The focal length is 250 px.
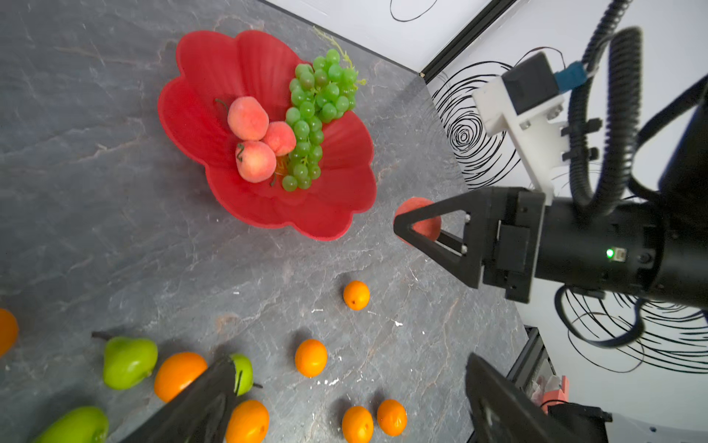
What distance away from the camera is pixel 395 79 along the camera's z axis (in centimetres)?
60.4

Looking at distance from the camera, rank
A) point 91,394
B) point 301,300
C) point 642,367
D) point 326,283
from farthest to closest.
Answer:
point 642,367
point 326,283
point 301,300
point 91,394

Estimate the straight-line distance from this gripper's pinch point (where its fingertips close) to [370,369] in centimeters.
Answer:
24.5

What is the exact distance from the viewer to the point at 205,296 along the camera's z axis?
0.23m

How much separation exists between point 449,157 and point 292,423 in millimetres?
622

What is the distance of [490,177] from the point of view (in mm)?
678

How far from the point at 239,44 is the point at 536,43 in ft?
2.17

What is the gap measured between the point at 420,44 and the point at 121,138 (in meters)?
0.68

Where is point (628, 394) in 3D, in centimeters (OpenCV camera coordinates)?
(59.8, 34.3, 53.3)

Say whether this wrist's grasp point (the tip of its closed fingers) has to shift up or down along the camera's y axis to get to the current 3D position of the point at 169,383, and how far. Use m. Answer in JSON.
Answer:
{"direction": "down", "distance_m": 0.055}

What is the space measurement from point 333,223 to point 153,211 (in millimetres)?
173

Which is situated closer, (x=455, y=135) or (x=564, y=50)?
(x=564, y=50)

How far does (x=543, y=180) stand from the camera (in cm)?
16.2

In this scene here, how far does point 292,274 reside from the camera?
0.29 metres

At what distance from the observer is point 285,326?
0.26 meters

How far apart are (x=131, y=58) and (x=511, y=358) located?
753 mm

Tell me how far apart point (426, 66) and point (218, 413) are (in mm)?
862

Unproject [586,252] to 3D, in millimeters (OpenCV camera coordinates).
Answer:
(146, 17, 153)

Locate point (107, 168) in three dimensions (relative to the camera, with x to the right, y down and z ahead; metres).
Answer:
(-0.211, -0.045, 0.214)

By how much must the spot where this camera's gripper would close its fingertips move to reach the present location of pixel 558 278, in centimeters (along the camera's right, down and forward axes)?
(14.1, -1.6, 7.3)

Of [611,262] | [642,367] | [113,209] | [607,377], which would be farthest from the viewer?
[607,377]

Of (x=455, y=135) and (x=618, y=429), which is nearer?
(x=618, y=429)

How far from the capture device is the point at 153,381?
190mm

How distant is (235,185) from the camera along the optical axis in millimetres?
261

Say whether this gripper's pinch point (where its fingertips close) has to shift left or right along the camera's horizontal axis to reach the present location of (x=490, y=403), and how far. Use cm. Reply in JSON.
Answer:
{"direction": "right", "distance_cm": 4.4}

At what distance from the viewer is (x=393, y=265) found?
39.3 cm

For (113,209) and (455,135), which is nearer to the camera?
(113,209)
